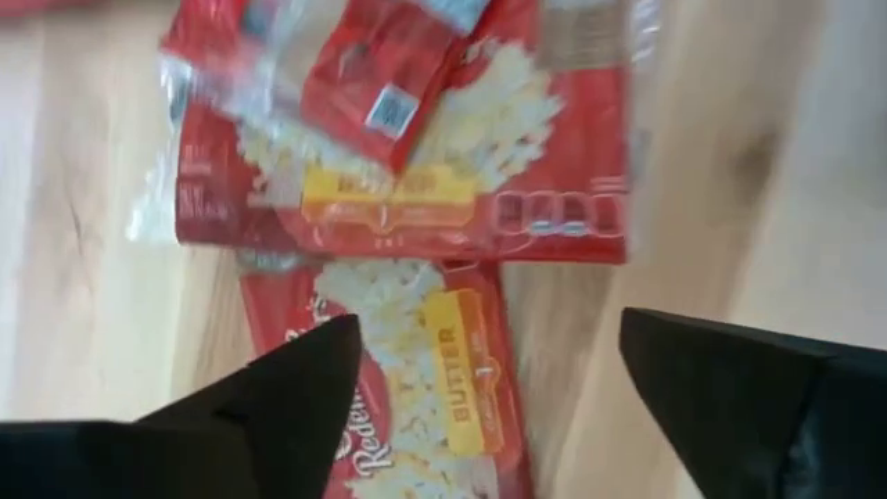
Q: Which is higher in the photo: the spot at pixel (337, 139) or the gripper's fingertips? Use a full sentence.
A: The spot at pixel (337, 139) is higher in the photo.
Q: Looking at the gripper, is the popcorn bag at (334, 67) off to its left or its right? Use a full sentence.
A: For alignment with the popcorn bag at (334, 67), the direction of travel is left.
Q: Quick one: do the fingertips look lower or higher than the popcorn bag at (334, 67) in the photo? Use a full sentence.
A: In the photo, the fingertips appear lower than the popcorn bag at (334, 67).
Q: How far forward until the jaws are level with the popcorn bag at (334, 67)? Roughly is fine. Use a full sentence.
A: Looking down the gripper's axis, the fingertips are behind the popcorn bag at (334, 67) by 2 in.
